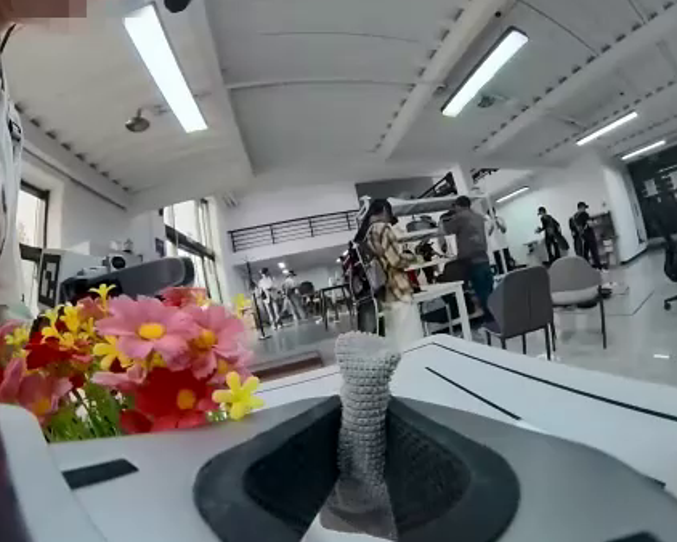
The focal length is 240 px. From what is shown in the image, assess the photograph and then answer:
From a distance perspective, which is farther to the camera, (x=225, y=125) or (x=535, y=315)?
(x=225, y=125)

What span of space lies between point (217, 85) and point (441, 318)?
3.026 meters

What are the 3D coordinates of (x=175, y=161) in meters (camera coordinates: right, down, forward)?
(-2.113, -1.410, 2.714)

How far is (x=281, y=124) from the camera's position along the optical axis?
2.625m

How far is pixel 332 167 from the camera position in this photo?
361.7 centimetres

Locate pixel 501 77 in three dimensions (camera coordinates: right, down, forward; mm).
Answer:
(1862, -2336, 2054)

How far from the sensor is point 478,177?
422.6 cm

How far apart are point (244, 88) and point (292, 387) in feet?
8.558

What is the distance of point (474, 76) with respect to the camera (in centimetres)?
165.7

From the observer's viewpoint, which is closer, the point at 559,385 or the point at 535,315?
the point at 559,385

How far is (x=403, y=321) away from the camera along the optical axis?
180.9 centimetres

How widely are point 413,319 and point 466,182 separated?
3139 mm

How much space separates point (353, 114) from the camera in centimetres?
268.0

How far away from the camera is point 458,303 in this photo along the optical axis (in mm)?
2090

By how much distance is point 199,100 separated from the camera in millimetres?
1900

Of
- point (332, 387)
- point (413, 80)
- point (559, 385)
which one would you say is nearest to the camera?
point (559, 385)

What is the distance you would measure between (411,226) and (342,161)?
151.0 cm
